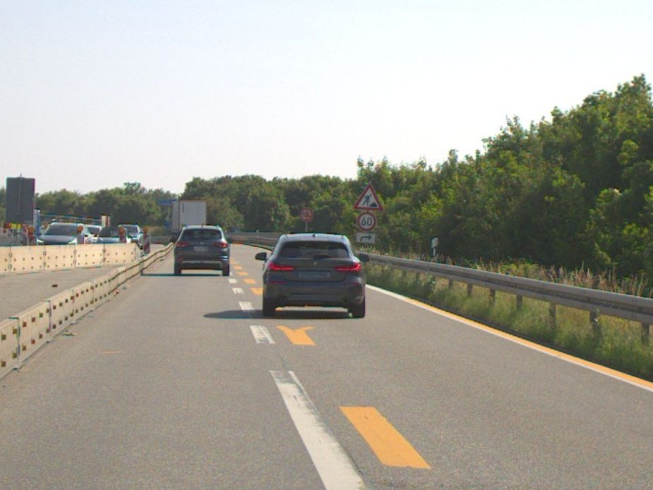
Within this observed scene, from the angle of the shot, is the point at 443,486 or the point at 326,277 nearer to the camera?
the point at 443,486

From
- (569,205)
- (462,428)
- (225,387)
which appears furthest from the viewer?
(569,205)

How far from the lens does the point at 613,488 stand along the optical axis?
14736 mm

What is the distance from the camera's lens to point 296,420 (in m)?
19.2

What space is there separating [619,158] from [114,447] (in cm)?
4971

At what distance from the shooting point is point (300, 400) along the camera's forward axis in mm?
21447

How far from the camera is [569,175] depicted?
7058 cm

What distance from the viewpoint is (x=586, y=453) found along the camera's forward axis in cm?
1704

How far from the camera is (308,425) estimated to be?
18.8 metres

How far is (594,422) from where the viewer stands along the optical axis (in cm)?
2001

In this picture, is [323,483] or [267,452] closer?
[323,483]

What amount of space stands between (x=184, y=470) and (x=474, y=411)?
5.89 metres

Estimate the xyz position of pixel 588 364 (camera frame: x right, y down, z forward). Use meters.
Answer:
(3.02, 1.37, 28.25)

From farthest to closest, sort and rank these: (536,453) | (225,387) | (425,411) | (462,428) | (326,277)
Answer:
(326,277), (225,387), (425,411), (462,428), (536,453)

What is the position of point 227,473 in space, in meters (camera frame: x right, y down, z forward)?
(-0.61, 1.39, 14.96)

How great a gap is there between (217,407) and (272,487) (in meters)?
6.36

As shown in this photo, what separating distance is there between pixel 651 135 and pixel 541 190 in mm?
10182

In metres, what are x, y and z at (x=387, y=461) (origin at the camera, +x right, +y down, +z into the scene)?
(0.40, 1.41, 15.97)

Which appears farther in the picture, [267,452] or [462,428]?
[462,428]

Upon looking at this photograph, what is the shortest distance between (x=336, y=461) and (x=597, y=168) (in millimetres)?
53797

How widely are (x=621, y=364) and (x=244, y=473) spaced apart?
538 inches

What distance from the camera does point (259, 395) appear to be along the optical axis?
72.1 ft

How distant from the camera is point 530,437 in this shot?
60.2ft
